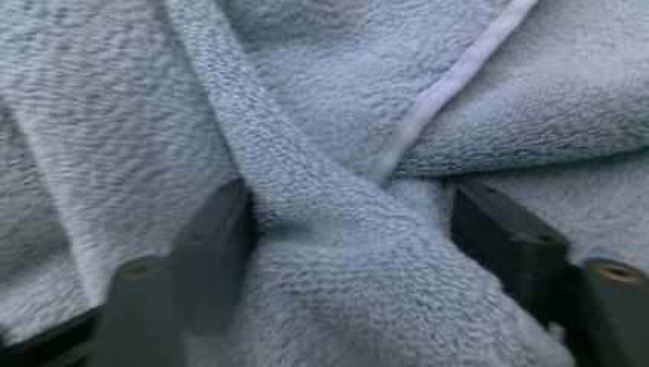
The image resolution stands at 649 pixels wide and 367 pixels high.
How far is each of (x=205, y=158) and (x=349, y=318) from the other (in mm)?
71

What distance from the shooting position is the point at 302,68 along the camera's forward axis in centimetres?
13.6

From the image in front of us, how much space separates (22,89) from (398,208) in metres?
0.106

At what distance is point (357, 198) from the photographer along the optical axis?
0.091m

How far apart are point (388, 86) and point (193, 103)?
0.070 meters

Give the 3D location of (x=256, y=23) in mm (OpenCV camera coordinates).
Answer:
(-27, -63, 131)

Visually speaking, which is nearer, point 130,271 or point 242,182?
point 130,271

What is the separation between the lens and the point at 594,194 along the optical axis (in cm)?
11.5

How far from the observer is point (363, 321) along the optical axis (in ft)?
0.262

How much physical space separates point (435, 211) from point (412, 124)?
31mm

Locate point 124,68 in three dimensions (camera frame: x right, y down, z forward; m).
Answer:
(-0.058, -0.034, 0.097)

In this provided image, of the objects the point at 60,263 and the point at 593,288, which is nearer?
the point at 593,288

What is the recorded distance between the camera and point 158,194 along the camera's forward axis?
0.104 m

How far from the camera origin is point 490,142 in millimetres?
110

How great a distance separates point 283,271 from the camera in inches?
3.49

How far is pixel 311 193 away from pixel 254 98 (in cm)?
3.6

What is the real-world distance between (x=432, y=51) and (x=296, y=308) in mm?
105

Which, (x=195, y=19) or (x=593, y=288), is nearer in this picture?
(x=593, y=288)

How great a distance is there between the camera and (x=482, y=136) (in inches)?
4.34

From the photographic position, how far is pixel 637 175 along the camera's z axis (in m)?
0.108

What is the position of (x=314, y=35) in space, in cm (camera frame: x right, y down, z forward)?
(-0.4, -6.1, 13.8)
